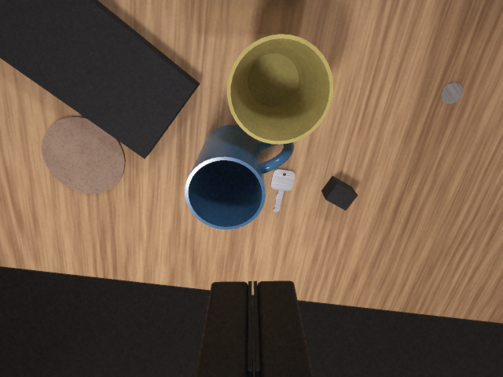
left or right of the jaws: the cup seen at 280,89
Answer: right
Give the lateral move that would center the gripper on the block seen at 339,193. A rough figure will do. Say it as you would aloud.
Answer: right: ten centimetres
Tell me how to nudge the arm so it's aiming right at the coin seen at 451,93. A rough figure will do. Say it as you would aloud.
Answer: right: twenty-two centimetres, up: five centimetres
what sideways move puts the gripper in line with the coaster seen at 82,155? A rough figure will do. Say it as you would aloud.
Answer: left: twenty centimetres
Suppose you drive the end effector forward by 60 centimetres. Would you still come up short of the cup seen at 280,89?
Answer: no
